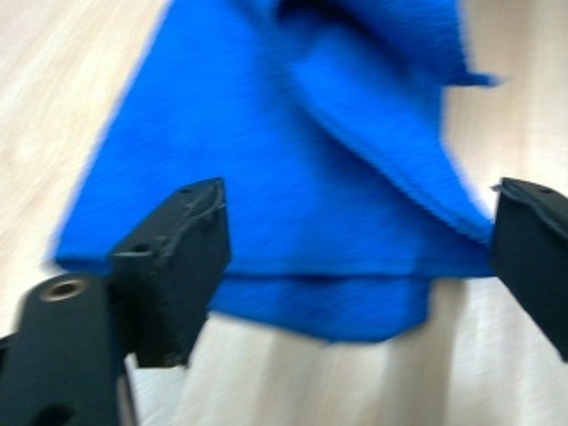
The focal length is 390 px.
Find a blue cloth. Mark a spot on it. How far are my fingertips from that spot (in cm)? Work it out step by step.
Where the fingertips would meet: pixel (370, 235), depth: about 11.2 cm
Blue cloth: pixel (281, 102), depth: about 16.4 cm
Ahead = object depth - fingertip depth = 16.4 - 11.2 = 5.2 cm
Right of the fingertips: about -3.3 cm
Down from the fingertips: about -5.4 cm
Straight-line distance = sqrt(ahead^2 + right^2 + down^2) = sqrt(5.2^2 + (-3.3)^2 + (-5.4)^2) = 8.2 cm
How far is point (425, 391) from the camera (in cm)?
11.5
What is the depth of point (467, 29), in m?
0.188
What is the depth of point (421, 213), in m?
0.139
